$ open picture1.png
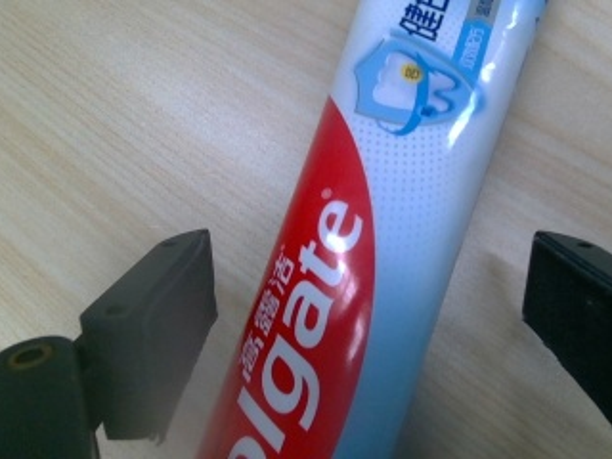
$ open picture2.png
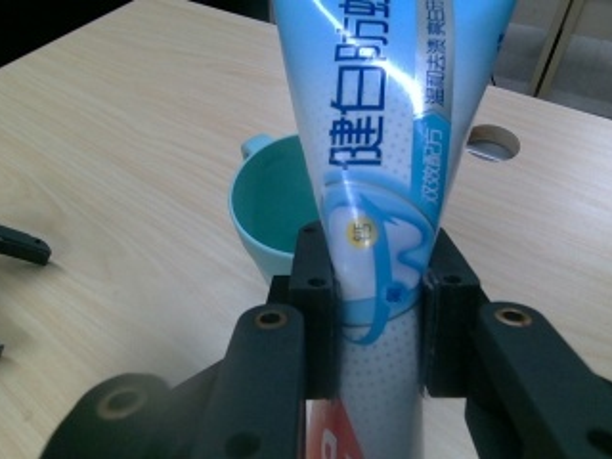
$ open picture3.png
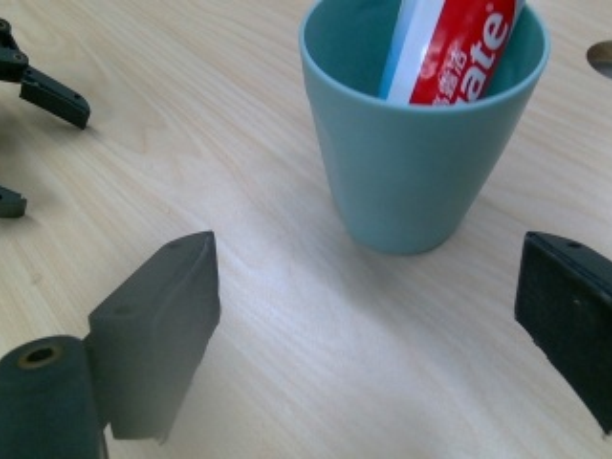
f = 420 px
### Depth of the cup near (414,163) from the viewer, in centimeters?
roughly 14.3 cm

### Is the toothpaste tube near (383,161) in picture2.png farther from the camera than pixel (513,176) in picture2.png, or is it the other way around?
pixel (513,176) in picture2.png

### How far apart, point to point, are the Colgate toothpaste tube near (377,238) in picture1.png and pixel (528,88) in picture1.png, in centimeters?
roughly 7.7 cm

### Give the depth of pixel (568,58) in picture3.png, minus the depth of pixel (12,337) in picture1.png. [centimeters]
16.4 cm

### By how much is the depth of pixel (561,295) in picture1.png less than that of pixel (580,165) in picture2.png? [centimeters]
25.7 cm

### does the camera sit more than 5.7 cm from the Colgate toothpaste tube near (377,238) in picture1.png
yes

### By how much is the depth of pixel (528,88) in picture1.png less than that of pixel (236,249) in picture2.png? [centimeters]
19.4 cm

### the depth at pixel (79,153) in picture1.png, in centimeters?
roughly 13.0 cm

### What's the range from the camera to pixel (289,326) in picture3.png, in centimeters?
roughly 19.4 cm

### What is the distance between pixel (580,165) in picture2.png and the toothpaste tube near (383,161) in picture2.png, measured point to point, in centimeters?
roughly 33.6 cm

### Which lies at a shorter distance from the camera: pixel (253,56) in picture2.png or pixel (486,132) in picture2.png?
pixel (486,132) in picture2.png

